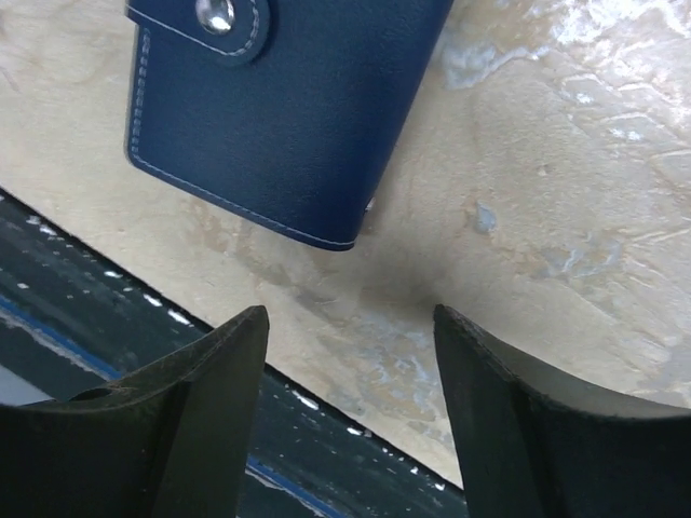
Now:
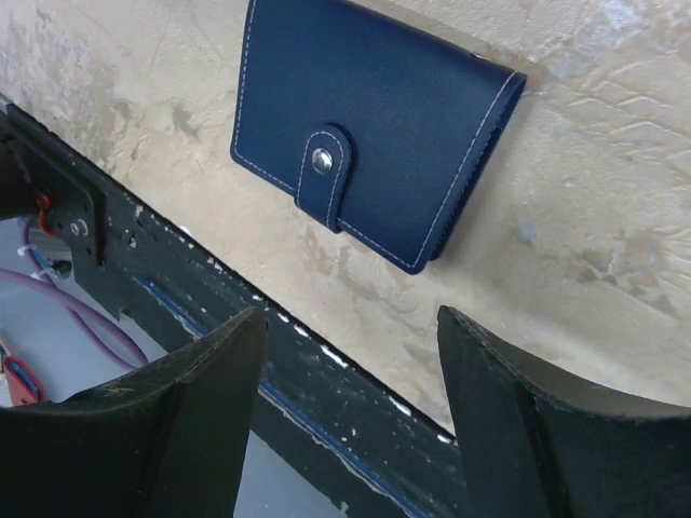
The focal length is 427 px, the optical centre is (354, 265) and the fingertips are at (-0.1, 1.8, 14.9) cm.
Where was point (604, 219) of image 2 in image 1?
[572, 215]
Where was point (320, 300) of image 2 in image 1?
[207, 281]
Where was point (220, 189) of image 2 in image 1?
[49, 119]
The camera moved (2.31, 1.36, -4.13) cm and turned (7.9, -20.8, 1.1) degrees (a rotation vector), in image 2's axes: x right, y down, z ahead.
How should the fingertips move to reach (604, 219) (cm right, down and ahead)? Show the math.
In image 1: (572, 215)
Lens distortion: small
With the camera's turn undone = (572, 215) rotated by (-7.9, 20.8, -1.1) degrees = (821, 261)
Parallax in x = 821 - 604 = 217 px
Pixels from centre = 821 - 354 = 467 px
Depth = (focal length * move right - pixels from centre * move ahead) / parallax = (427 * 2.31 - 467 * (-4.13)) / 217 = (986.37 - (-1928.71)) / 217 = 2915.08 / 217 = 13.4 cm
Right of the camera = (x - centre x) * depth / focal length = (604 - 354) * 13.4 / 427 = 7.8 cm
Down from the camera = (y - centre y) * depth / focal length = (219 - 265) * 13.4 / 427 = -1.4 cm
From the fingertips = (right, down, depth) - fingertips = (7.8, -1.4, 13.4) - (-0.1, 1.8, 14.9) = (7.9, -3.2, -1.5) cm
Is that point where the fingertips would close? no
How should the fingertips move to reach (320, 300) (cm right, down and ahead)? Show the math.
In image 1: (207, 281)
Lens distortion: small
With the camera's turn undone = (207, 281) rotated by (-7.9, 20.8, -1.1) degrees = (368, 340)
Parallax in x = 368 - 320 = 48 px
Pixels from centre = 368 - 354 = 14 px
Depth = (focal length * move right - pixels from centre * move ahead) / parallax = (427 * 2.31 - 14 * (-4.13)) / 48 = (986.37 - (-57.82)) / 48 = 1044.19 / 48 = 21.8 cm
Right of the camera = (x - centre x) * depth / focal length = (320 - 354) * 21.8 / 427 = -1.7 cm
Down from the camera = (y - centre y) * depth / focal length = (300 - 265) * 21.8 / 427 = 1.8 cm
From the fingertips = (right, down, depth) - fingertips = (-1.7, 1.8, 21.8) - (-0.1, 1.8, 14.9) = (-1.6, 0.0, 6.9) cm
Is that point where the fingertips would close? no
